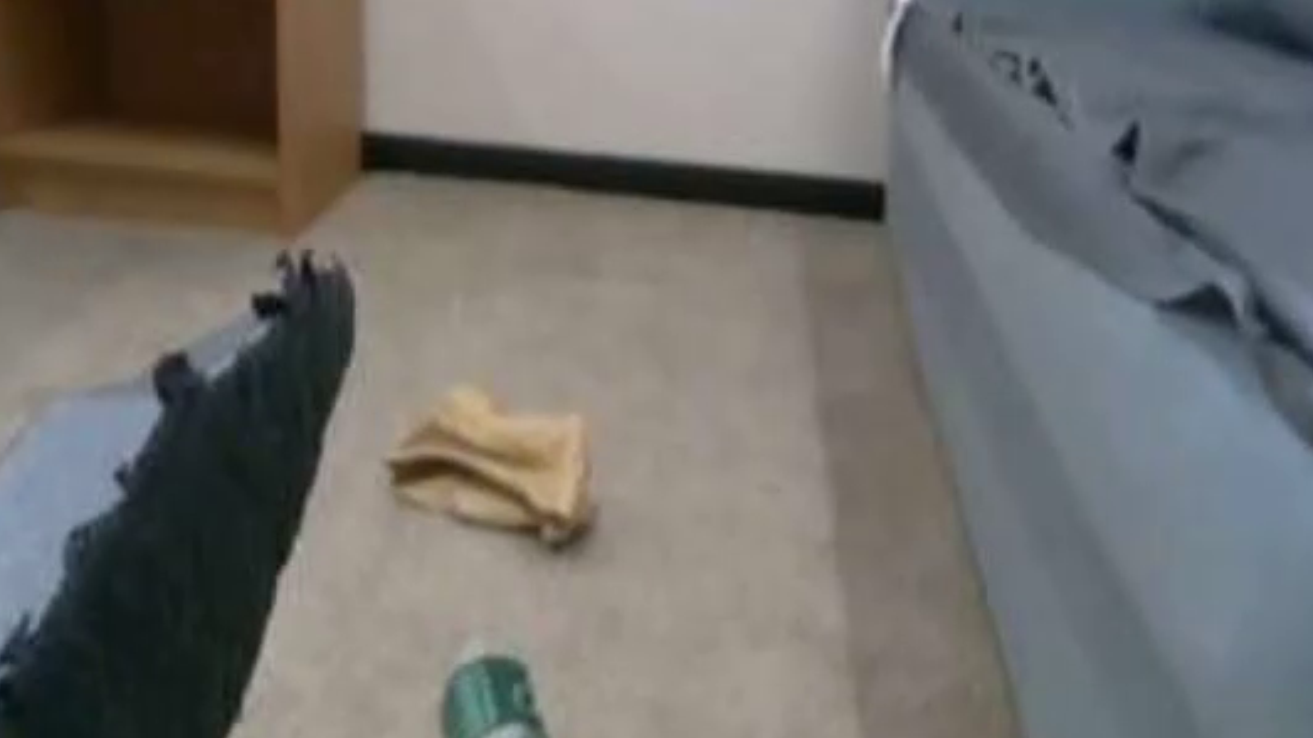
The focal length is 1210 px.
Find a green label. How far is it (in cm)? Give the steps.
Location: (492, 694)
Edges: (443, 721), (534, 698)
Apparent size = sqrt((534 - 443)^2 + (721 - 698)^2) = 94 px
Actual size ≈ 5.3 cm
Depth = focal length * actual size / apparent size = 1210 * 5.3 / 94 = 68.2 cm
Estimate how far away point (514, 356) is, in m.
1.314
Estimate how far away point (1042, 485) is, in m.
0.757
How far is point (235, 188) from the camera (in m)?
1.567
